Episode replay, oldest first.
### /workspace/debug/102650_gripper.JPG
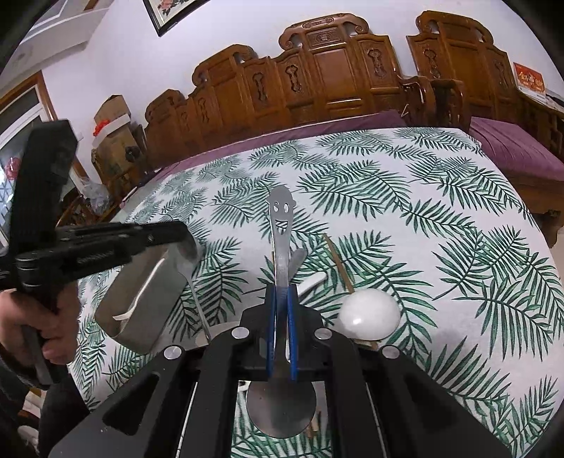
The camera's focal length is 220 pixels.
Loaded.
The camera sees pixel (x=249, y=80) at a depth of 109 centimeters.
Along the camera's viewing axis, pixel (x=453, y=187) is 25 centimeters out.
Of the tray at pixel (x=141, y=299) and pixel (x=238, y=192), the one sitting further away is pixel (x=238, y=192).
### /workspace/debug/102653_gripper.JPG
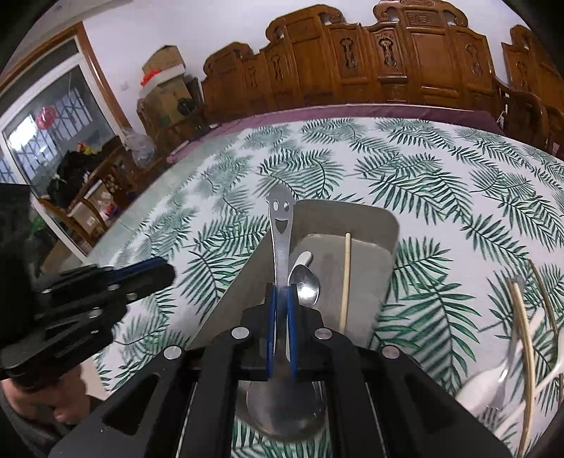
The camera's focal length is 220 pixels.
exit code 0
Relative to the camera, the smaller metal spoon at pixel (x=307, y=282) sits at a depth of 21 centimeters.
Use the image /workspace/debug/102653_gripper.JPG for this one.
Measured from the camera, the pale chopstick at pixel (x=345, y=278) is 21 centimeters away.
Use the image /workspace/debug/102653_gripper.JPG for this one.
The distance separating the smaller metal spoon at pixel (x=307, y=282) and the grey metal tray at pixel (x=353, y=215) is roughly 8 centimeters.
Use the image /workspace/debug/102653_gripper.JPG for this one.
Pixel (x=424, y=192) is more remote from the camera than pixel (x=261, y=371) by 18 centimeters.
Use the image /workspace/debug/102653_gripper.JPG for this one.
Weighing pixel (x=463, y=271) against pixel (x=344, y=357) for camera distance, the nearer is pixel (x=344, y=357).
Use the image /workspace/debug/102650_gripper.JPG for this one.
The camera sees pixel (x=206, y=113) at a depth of 132 centimeters.
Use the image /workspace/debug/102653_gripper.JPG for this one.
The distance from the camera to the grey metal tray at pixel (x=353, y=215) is 22 centimeters.
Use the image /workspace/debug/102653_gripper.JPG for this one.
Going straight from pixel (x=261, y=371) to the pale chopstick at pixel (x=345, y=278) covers 16 centimeters.
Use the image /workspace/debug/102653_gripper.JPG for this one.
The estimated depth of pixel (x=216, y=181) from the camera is 49 centimeters.
